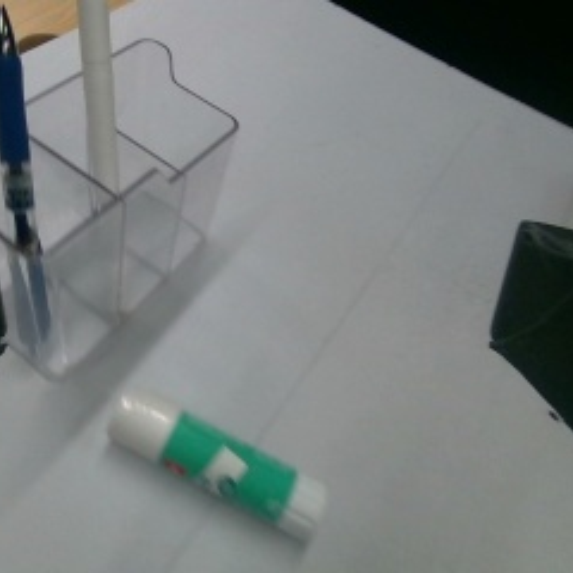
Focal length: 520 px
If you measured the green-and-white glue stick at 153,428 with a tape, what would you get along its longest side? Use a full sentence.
End to end, the green-and-white glue stick at 153,428 spans about 95 millimetres.

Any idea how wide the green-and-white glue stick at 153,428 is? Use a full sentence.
The green-and-white glue stick at 153,428 is roughly 23 millimetres across.

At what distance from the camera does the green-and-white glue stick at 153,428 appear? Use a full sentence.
Looking through the camera, the green-and-white glue stick at 153,428 is about 220 millimetres away.

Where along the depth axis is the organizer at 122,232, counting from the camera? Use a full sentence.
From the lens, the organizer at 122,232 is about 204 millimetres away.

